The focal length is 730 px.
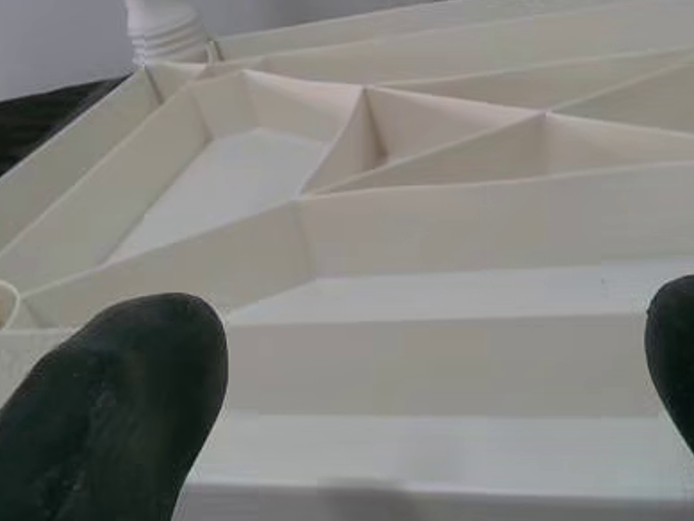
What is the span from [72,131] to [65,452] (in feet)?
1.09

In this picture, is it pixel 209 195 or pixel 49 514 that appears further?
pixel 209 195

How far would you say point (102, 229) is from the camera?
30.2cm

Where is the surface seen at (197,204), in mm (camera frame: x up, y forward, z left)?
(25, 320, 66)

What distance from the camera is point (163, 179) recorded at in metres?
0.34

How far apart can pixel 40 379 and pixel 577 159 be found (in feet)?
0.68

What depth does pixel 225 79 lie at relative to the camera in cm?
37.7

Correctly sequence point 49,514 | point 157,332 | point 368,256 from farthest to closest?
point 368,256, point 157,332, point 49,514

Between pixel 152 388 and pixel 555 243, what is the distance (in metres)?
0.16

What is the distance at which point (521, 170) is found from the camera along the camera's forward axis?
24.9 cm

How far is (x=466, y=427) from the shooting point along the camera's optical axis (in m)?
0.17

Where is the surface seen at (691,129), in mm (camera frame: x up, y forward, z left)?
(48, 254, -125)

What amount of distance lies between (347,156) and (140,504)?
21.4cm

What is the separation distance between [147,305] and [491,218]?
0.15m

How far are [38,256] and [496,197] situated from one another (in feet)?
0.56

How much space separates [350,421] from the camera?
0.604 feet

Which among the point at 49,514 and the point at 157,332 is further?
the point at 157,332

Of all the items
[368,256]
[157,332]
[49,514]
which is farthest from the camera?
[368,256]

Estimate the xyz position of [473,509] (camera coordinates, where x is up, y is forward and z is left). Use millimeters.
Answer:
(-47, 135, -24)

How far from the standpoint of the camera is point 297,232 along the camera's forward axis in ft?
0.79

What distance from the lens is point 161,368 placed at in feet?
0.27

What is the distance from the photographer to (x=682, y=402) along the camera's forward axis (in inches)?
3.65

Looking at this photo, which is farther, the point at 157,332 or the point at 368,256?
the point at 368,256
